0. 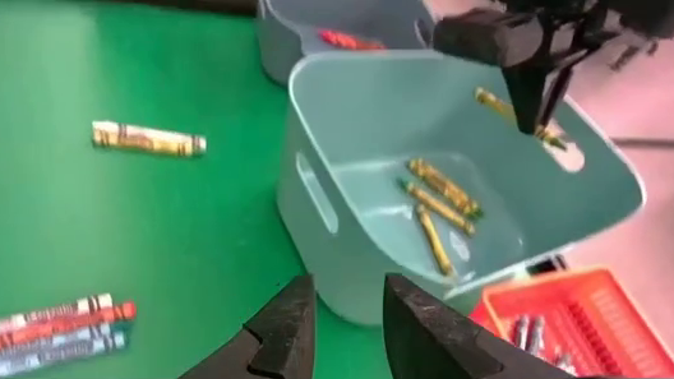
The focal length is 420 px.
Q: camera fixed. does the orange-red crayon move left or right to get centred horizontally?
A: right
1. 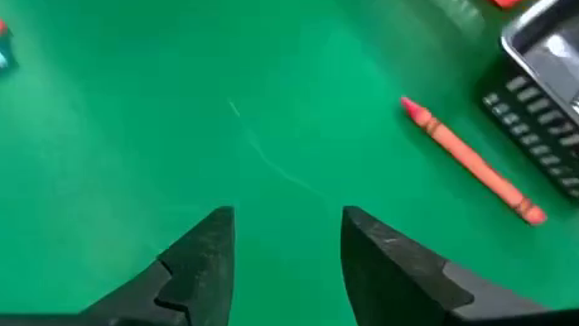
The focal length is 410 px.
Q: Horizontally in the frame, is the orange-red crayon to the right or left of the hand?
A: right
